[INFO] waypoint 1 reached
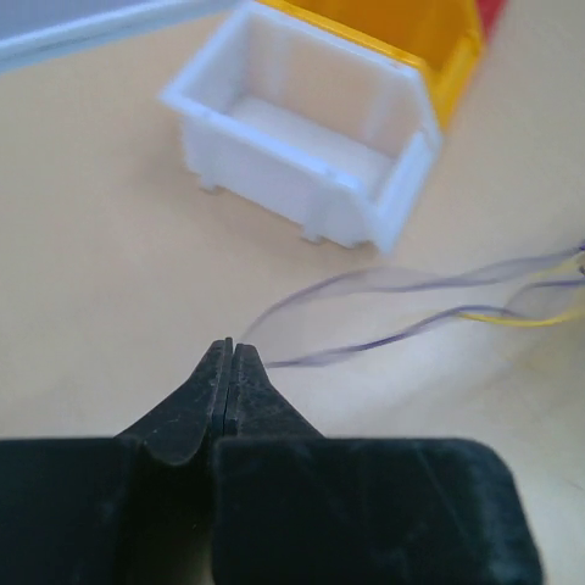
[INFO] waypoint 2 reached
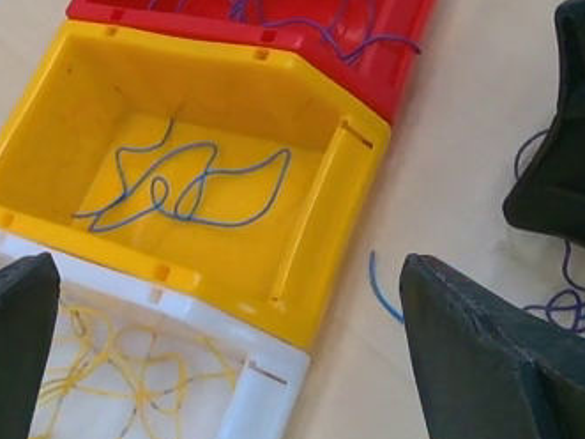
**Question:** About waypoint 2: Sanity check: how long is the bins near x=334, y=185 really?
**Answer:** around 17.9 cm

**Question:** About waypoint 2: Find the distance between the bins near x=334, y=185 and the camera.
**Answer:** Looks like 32.7 cm.

